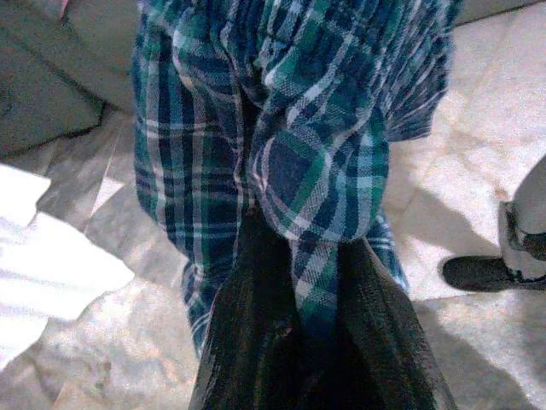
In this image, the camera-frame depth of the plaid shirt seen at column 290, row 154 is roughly 6.1 cm.
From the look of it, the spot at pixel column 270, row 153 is 6.3 cm from the camera.
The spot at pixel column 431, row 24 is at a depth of 8.2 cm.
